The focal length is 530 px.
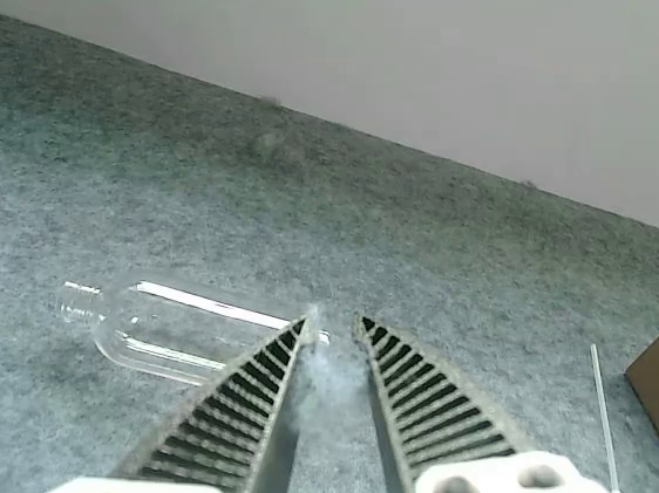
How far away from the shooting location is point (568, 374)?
312mm

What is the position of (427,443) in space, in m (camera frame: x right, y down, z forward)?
(0.017, 0.034, 0.089)

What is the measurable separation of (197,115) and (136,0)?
10.2cm

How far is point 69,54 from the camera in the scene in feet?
1.33

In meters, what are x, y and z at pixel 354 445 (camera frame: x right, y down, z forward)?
(0.011, 0.088, 0.234)

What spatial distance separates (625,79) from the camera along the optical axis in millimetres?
420

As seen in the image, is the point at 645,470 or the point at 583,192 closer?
the point at 645,470

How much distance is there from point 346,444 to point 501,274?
187 millimetres

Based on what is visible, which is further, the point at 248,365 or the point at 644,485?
the point at 644,485

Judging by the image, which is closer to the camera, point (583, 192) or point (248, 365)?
point (248, 365)

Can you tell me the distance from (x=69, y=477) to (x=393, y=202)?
27.2 centimetres

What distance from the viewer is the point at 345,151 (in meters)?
0.43

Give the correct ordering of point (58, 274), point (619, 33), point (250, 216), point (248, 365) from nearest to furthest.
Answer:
1. point (248, 365)
2. point (58, 274)
3. point (250, 216)
4. point (619, 33)

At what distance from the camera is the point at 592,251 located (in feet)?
1.42

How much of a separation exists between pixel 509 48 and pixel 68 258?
346 mm

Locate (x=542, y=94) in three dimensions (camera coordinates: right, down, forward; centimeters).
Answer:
(17.5, -12.5, 43.3)

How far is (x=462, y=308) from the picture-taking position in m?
0.33

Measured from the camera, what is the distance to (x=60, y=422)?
205mm

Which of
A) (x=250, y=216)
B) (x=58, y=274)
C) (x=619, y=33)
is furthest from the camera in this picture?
(x=619, y=33)

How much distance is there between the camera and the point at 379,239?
0.35m

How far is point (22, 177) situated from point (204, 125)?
132mm

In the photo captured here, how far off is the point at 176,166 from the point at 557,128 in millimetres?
316

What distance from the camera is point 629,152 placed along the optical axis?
460 mm
